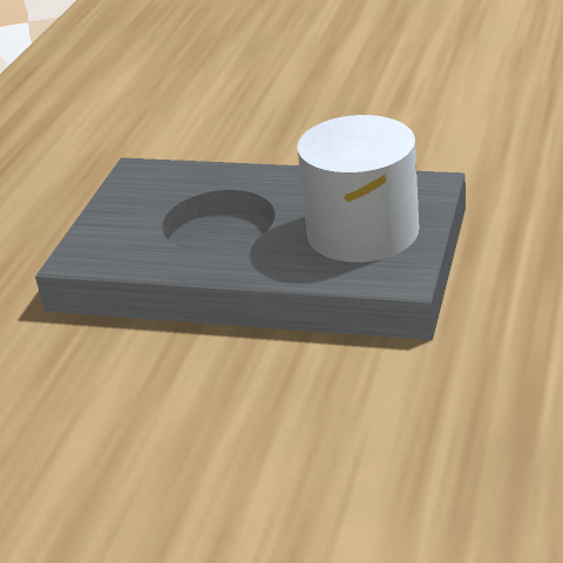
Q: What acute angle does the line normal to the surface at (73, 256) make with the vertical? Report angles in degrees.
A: 0
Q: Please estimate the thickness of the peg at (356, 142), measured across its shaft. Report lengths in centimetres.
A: 2.6
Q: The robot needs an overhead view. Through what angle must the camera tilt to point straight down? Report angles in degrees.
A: 55
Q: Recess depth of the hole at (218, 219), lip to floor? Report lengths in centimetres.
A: 0.6
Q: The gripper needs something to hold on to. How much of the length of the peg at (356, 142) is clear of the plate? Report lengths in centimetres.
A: 2.3
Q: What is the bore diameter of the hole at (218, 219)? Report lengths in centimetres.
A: 2.7
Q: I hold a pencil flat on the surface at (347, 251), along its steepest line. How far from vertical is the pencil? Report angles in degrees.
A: 0
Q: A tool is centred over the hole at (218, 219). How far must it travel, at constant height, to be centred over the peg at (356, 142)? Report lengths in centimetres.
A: 3.6
